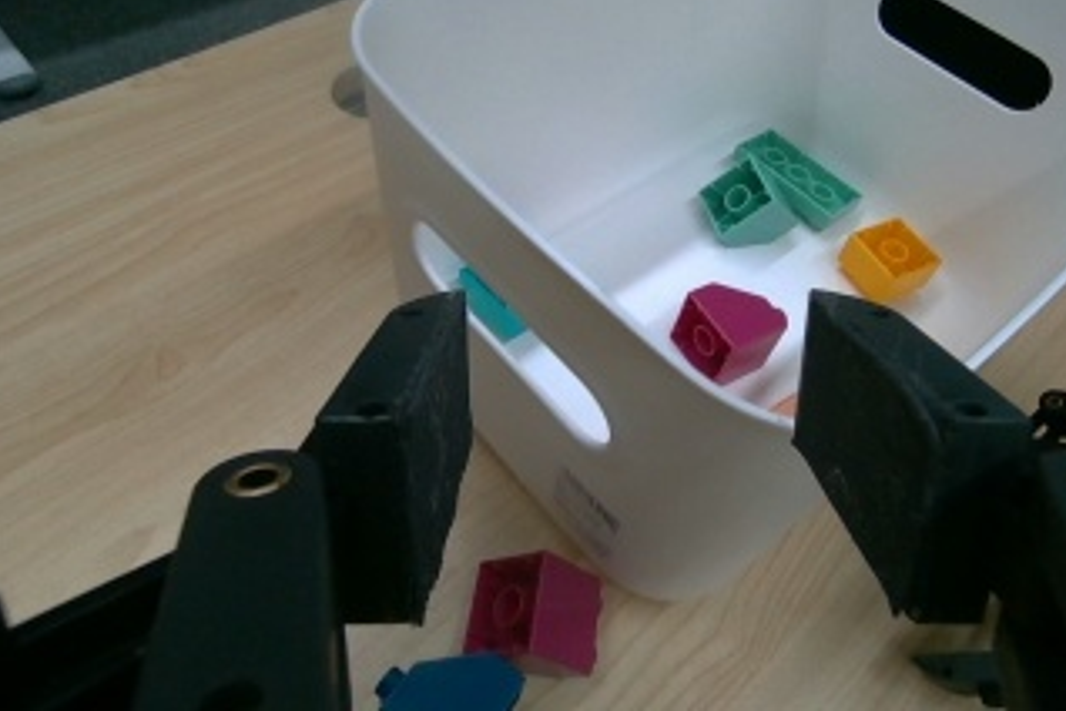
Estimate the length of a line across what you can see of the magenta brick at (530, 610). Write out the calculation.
Actual span ≈ 4.0 cm
Edges: (475, 601), (594, 621)
Apparent span = √((594 − 475)² + (621 − 601)²) = 121 px
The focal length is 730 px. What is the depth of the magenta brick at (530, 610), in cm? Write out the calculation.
Depth = focal length × actual span / apparent span = 730 × 4.0 / 121 = 24.1 cm
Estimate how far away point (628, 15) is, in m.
0.290
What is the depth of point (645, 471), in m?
0.177
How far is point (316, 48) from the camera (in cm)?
42.1
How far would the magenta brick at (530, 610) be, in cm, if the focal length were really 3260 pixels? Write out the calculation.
Depth = focal length × actual span / apparent span = 3260 × 4.0 / 121 = 107.8 cm
